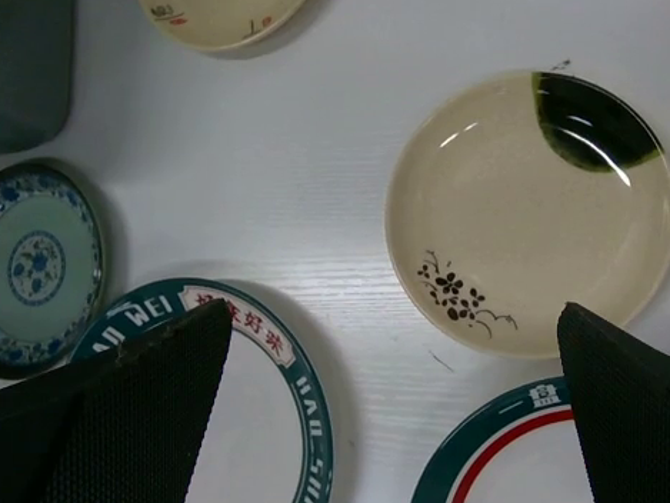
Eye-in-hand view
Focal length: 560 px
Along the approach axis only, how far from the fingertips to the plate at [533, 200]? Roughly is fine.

13 cm.

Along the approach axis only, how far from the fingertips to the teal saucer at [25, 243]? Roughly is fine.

18 cm.

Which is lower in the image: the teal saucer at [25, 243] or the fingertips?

The fingertips.

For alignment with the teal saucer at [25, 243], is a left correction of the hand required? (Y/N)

Y.

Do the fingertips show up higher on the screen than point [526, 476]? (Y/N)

Y.

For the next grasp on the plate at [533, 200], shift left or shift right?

Right.

